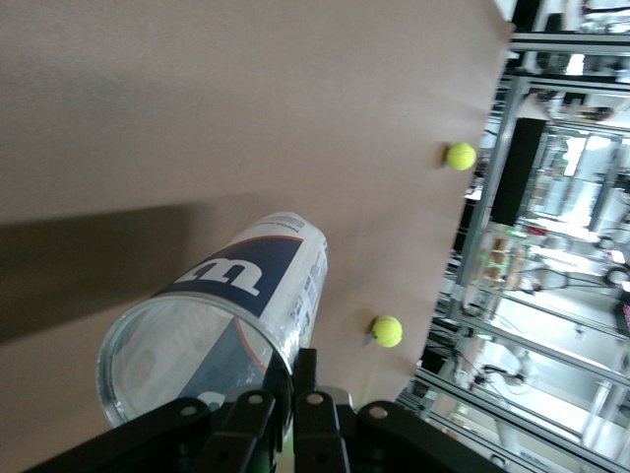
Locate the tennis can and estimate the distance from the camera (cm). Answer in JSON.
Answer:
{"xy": [220, 331], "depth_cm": 20.9}

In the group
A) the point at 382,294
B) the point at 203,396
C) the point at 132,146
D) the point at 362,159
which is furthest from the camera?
the point at 382,294

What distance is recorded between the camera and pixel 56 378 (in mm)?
275

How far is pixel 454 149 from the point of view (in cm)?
92.6

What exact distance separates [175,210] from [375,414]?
0.26 meters

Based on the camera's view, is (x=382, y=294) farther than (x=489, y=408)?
No

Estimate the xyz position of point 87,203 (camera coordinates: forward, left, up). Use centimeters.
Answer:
(25.7, 15.7, 2.5)

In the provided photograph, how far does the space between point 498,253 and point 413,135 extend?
154.7 cm

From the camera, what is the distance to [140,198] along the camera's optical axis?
0.948 feet

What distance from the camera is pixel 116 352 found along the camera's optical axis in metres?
0.16

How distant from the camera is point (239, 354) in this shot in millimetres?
211

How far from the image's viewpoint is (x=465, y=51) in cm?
83.4

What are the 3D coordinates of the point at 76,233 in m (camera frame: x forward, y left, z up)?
(0.257, 0.164, 0.005)

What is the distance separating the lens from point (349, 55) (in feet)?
1.53

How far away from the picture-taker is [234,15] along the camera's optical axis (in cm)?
31.1

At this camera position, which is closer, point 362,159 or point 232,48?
point 232,48

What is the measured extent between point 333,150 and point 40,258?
13.78 inches

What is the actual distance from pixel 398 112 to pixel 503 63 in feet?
2.58
